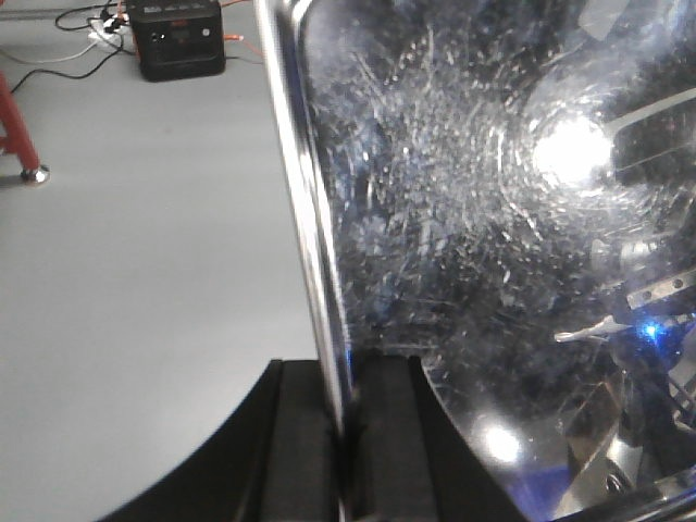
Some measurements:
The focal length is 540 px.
If you measured straight from the spot at pixel (495, 137) to the spot at pixel (166, 306) with a ruler, what would you get, in centimetres? approximately 141.4 cm
How far off is the spot at pixel (166, 306) from whoever took this picture, in centimetres? approximately 144.8 cm
From the viewpoint of this shot, is the spot at pixel (58, 174) under 300 cm away? yes
I want to know how far the spot at pixel (510, 160) is from the camera. [centimetres] approximately 14.4 cm
When you look at this picture and think about how far things are from the camera, which would you say is nearer, the spot at pixel (215, 169) or the spot at pixel (572, 463)? the spot at pixel (572, 463)
At what distance from the camera does the spot at pixel (668, 91) appear, in centimetres? approximately 16.1 cm
What distance separates the spot at pixel (495, 137) from the camera, in centimetres? approximately 14.1 cm
